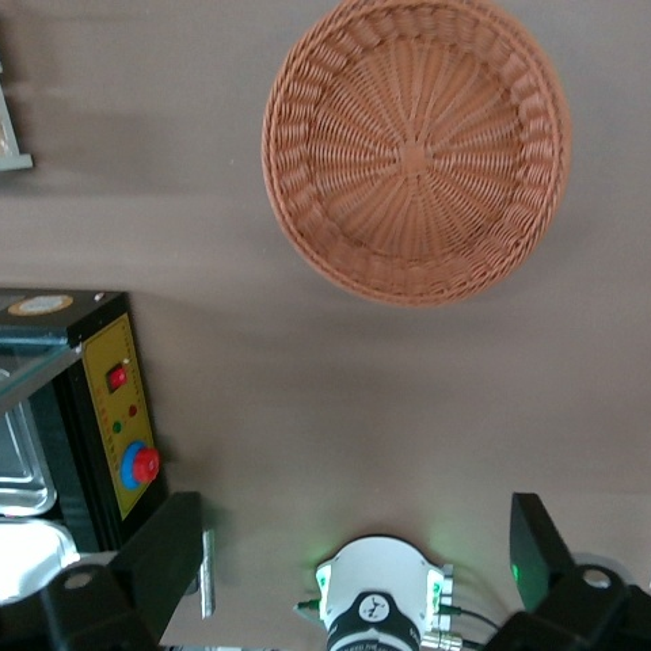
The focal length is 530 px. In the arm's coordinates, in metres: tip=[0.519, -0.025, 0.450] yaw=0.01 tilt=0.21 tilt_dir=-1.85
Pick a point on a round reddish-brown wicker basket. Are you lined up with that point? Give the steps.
Round reddish-brown wicker basket: pixel (417, 151)
Spot straight below the gripper: (409, 234)
Error right in the image ≈ 0.008 m
Error up in the image ≈ 0.086 m
Image right, in the arm's axes = (cos(yaw), sin(yaw)) = (cos(0.01), sin(0.01)) = (1.000, 0.010)
Image up, in the arm's axes = (-sin(yaw), cos(yaw)) = (-0.010, 1.000)
Move = error right * image right + error up * image up = 0.008 * (1.000, 0.010) + 0.086 * (-0.010, 1.000) = (0.007, 0.086) m
Target = tip + move = (0.519, -0.025) + (0.007, 0.086) = (0.526, 0.061) m
Length of the move = sqrt(0.007^2 + 0.086^2) = 0.086 m
Lined up (within 0.02 m)? 0.086 >= 0.02, so no
